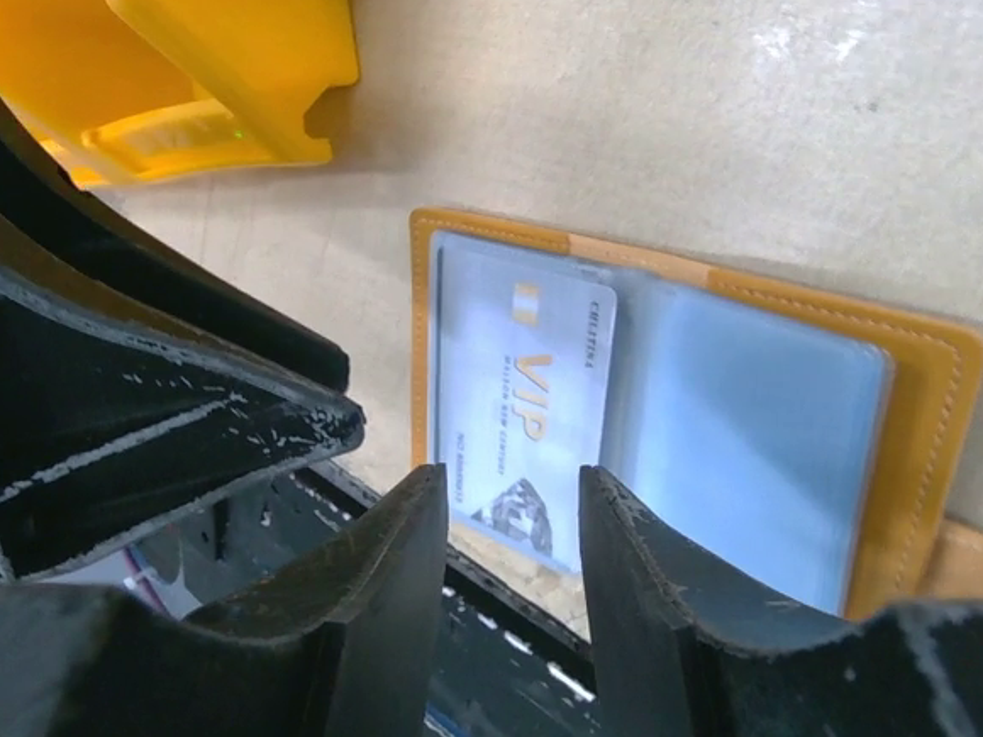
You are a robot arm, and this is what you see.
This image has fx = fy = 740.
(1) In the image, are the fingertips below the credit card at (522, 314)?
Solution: yes
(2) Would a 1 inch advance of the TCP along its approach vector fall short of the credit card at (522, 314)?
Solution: yes
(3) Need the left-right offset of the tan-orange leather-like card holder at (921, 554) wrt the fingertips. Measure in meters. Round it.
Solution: 0.09 right
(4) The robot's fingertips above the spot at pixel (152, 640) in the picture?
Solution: yes
